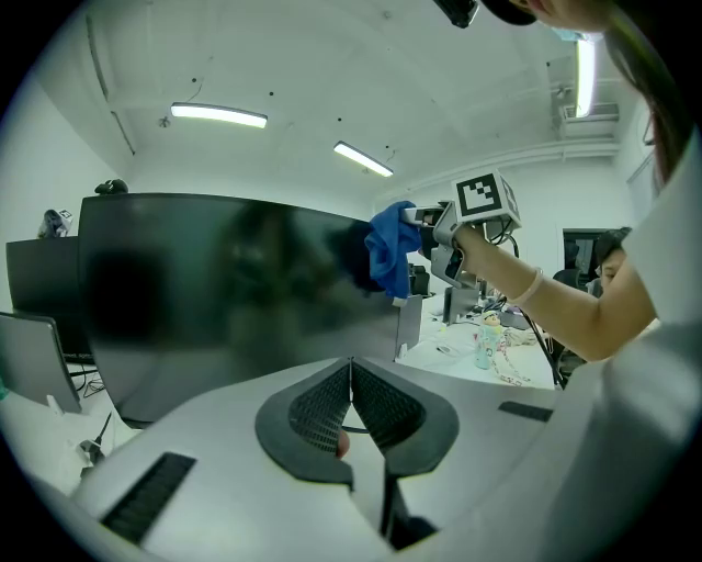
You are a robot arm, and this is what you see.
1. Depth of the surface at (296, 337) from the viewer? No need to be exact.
26 centimeters
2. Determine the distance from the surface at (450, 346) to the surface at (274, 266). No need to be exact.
82 centimeters
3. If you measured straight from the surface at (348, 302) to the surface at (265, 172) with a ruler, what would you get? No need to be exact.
343 centimeters
